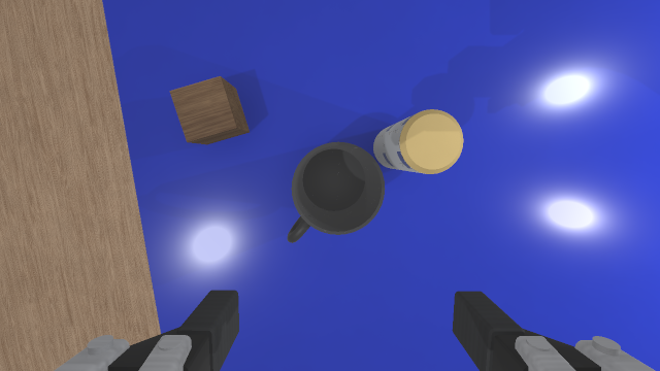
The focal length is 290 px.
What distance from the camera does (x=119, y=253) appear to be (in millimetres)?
1002

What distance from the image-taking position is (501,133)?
370mm

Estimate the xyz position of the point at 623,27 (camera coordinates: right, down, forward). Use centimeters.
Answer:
(36.5, -19.7, 36.1)

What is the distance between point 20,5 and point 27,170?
0.523 m

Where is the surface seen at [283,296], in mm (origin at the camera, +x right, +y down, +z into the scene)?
(-62, 147, 384)

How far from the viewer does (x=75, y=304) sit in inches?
39.98

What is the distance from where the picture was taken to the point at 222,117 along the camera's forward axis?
30.6 cm

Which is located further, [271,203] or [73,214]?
[73,214]

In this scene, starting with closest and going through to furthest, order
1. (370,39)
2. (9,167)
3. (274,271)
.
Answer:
1. (370,39)
2. (274,271)
3. (9,167)

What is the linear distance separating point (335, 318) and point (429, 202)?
0.199 metres

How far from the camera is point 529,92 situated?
366 millimetres

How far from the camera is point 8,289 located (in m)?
1.005

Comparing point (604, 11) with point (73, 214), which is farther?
point (73, 214)

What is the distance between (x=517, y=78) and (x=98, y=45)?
3.869ft

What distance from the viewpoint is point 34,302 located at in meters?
1.011

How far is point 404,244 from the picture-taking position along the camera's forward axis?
1.250 feet

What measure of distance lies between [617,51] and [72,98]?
52.83 inches
